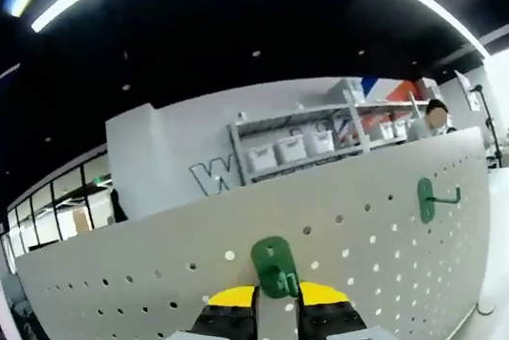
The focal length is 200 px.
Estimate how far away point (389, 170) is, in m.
0.145
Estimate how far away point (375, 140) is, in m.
2.633
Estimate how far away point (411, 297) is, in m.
0.153
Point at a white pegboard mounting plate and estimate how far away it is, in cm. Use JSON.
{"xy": [365, 242], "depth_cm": 13.9}
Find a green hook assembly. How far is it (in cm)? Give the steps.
Position in the image: (275, 268)
Edge pixels: (257, 274), (294, 263)
Size in pixels = √((294 − 257)² + (274 − 263)²) = 39 px
Real size ≈ 2.5 cm
Depth = focal length × real size / size in pixels = 200 × 2.5 / 39 = 12.8 cm
